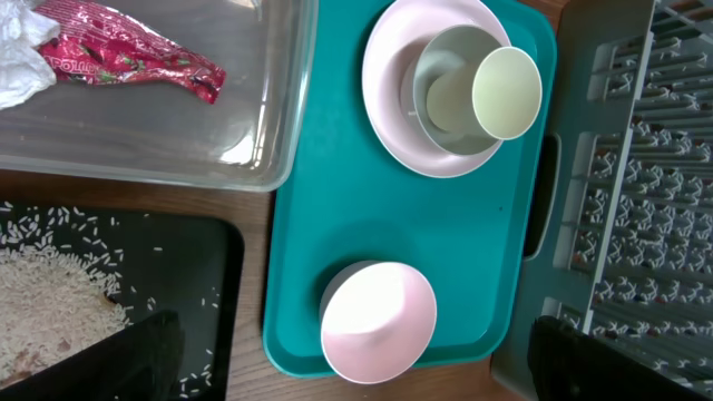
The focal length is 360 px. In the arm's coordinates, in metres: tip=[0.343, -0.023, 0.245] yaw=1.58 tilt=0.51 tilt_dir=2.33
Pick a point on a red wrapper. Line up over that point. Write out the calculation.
Red wrapper: pixel (107, 50)
Going straight down, the gripper lands at: (249, 207)
Gap right in the picture ~ -0.097 m
Gap up in the picture ~ 0.117 m
Picture right, in the arm's axes = (cos(yaw), sin(yaw)) = (cos(1.58), sin(1.58)) = (-0.009, 1.000)
Picture up, in the arm's axes = (-sin(yaw), cos(yaw)) = (-1.000, -0.009)
Move = gap right * picture right + gap up * picture up = -0.097 * (-0.009, 1.000) + 0.117 * (-1.000, -0.009) = (-0.116, -0.098) m
New position = tip + move = (0.343, -0.023) + (-0.116, -0.098) = (0.227, -0.121) m
Length of the move = sqrt((-0.116)**2 + (-0.098)**2) = 0.152 m
Lined up before the move (within 0.02 m)? 0.152 >= 0.02, so no
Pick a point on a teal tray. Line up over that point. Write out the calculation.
Teal tray: pixel (362, 211)
Going straight down, the gripper lands at: (249, 207)
Gap right in the picture ~ 0.110 m
Gap up in the picture ~ -0.007 m
Picture right, in the arm's axes = (cos(yaw), sin(yaw)) = (cos(1.58), sin(1.58)) = (-0.009, 1.000)
Picture up, in the arm's axes = (-sin(yaw), cos(yaw)) = (-1.000, -0.009)
Move = gap right * picture right + gap up * picture up = 0.110 * (-0.009, 1.000) + (-0.007) * (-1.000, -0.009) = (0.006, 0.110) m
New position = tip + move = (0.343, -0.023) + (0.006, 0.110) = (0.349, 0.087) m
Length of the move = sqrt(0.006**2 + 0.110**2) = 0.110 m
Lined up before the move (within 0.02 m)? 0.110 >= 0.02, so no
